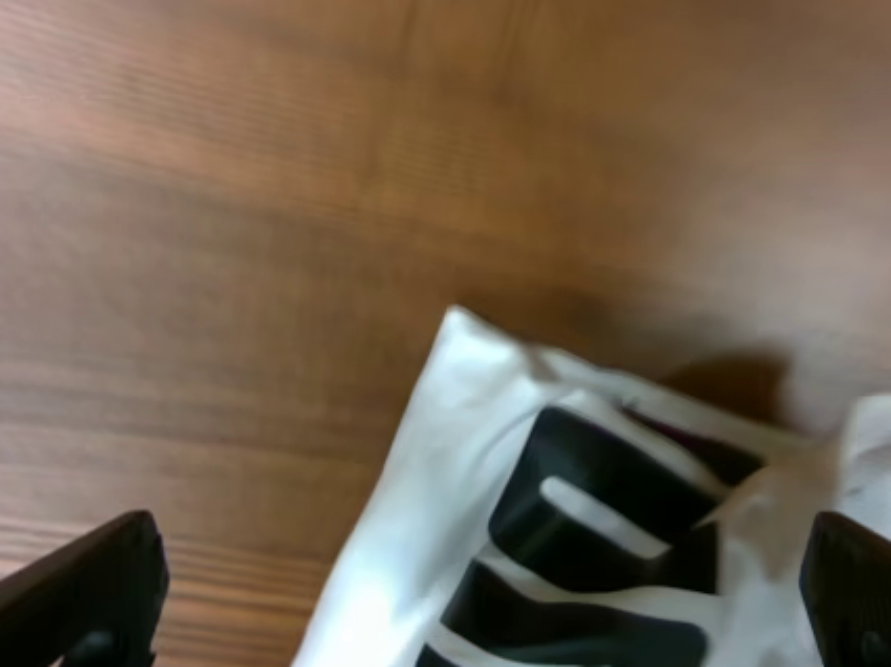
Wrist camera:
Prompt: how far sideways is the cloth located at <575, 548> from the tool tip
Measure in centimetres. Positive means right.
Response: 2.8

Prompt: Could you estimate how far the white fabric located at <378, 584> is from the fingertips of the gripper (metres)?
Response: 0.157

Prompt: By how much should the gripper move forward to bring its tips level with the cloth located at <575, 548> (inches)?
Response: 3.4

